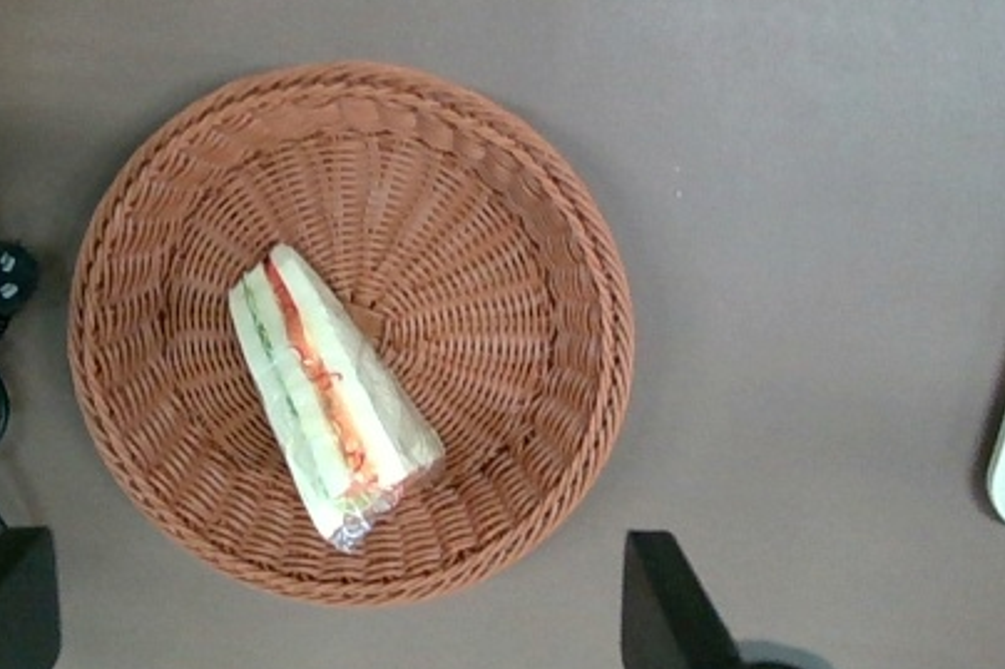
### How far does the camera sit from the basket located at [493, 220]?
Looks like 53.2 cm.

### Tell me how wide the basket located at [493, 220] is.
Somewhere near 29.3 cm.

